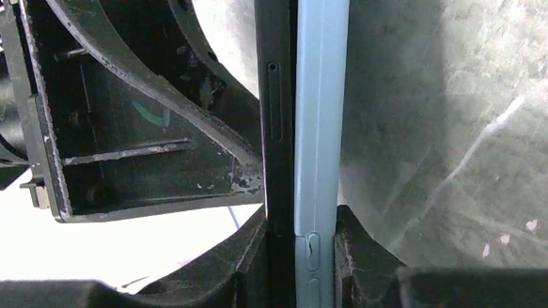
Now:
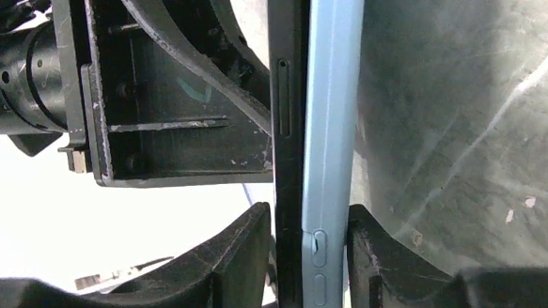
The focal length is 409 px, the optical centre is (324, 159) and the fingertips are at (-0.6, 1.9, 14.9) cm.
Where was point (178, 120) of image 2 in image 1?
[137, 147]
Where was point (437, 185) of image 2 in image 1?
[415, 215]
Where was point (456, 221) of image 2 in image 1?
[435, 251]
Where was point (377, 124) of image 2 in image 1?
[353, 152]
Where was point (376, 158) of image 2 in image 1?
[354, 185]
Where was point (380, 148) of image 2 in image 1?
[357, 176]
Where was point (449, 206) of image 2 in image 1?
[427, 236]
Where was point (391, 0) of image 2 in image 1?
[359, 33]
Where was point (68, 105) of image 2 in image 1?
[27, 138]
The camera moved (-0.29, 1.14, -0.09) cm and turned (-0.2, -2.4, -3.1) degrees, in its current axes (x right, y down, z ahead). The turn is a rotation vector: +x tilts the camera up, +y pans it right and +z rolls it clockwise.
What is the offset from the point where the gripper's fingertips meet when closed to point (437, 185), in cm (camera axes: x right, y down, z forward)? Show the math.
Same point in image 1: (415, 215)
Lens distortion: small
With the camera's turn undone = (415, 215) rotated by (0.2, 2.4, 3.1) degrees = (430, 219)
Disparity in y = 219 - 185 = 34 px
Pixels from centre = 219 - 159 = 60 px
Depth = (focal length · move down - pixels from centre · move ahead) / disparity = (409 · 1.14 - 60 · (-0.09)) / 34 = (466.26 - (-5.4)) / 34 = 471.66 / 34 = 13.9 cm
Right of the camera = (x - centre x) · depth / focal length = (437 - 324) · 13.9 / 409 = 3.8 cm
Down from the camera = (y - centre y) · depth / focal length = (185 - 159) · 13.9 / 409 = 0.9 cm
Offset = (right, down, depth) - fingertips = (3.8, 0.9, 13.9) - (-0.6, 1.9, 14.9) = (4.4, -1.0, -1.0) cm
Between the fingers? maybe
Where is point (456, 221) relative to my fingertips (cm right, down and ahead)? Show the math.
Same point in image 1: (435, 251)
Lens distortion: small
With the camera's turn undone = (435, 251) rotated by (0.2, 2.4, 3.1) degrees = (448, 257)
Disparity in y = 257 - 221 = 36 px
Pixels from centre = 257 - 159 = 98 px
Depth = (focal length · move down - pixels from centre · move ahead) / disparity = (409 · 1.14 - 98 · (-0.09)) / 36 = (466.26 - (-8.82)) / 36 = 475.08 / 36 = 13.2 cm
Right of the camera = (x - centre x) · depth / focal length = (456 - 324) · 13.2 / 409 = 4.3 cm
Down from the camera = (y - centre y) · depth / focal length = (221 - 159) · 13.2 / 409 = 2.0 cm
Offset = (right, down, depth) - fingertips = (4.3, 2.0, 13.2) - (-0.6, 1.9, 14.9) = (4.9, 0.1, -1.7) cm
Between the fingers? maybe
